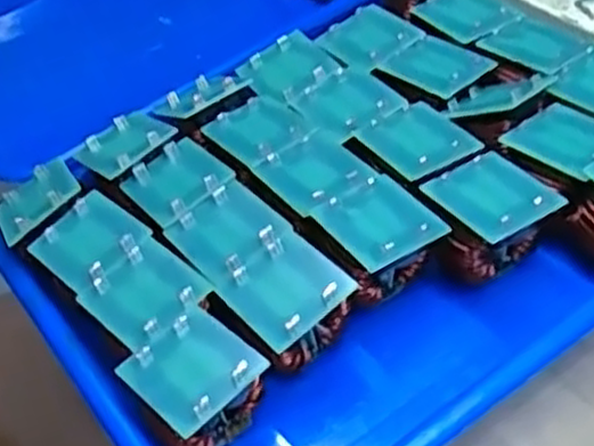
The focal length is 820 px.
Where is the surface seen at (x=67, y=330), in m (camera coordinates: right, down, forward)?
(-0.107, 0.050, 0.376)

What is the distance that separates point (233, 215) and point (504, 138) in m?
0.136

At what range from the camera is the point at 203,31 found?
84.0 centimetres

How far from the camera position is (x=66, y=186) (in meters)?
0.402

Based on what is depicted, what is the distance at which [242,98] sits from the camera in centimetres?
45.2

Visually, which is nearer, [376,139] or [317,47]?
[376,139]

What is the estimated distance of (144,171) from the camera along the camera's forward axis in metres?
0.424

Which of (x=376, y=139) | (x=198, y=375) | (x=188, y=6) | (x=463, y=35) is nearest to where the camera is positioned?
(x=198, y=375)

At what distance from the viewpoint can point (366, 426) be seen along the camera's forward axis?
0.353m

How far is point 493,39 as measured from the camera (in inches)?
18.32

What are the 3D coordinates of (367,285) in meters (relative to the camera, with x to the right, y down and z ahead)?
(0.032, 0.029, 0.379)

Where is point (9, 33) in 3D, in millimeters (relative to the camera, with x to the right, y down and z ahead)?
(-243, -160, 676)

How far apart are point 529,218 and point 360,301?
83 millimetres

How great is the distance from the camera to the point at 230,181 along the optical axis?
0.399m

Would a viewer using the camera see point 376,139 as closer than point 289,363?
No

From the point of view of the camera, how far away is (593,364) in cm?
36.9

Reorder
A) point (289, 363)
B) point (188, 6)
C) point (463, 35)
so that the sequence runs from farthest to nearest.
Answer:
point (188, 6)
point (463, 35)
point (289, 363)

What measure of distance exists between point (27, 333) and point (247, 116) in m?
1.103

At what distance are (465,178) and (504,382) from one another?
0.345ft

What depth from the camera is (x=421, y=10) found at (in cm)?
49.5

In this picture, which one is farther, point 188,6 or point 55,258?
point 188,6

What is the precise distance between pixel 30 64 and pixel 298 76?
356mm

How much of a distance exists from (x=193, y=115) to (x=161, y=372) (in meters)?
0.162
